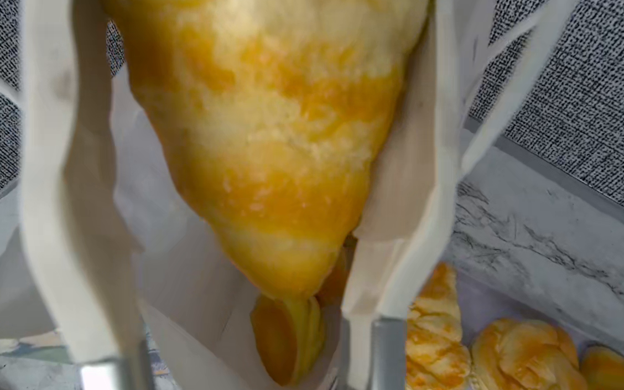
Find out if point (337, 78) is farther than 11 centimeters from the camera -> Nope
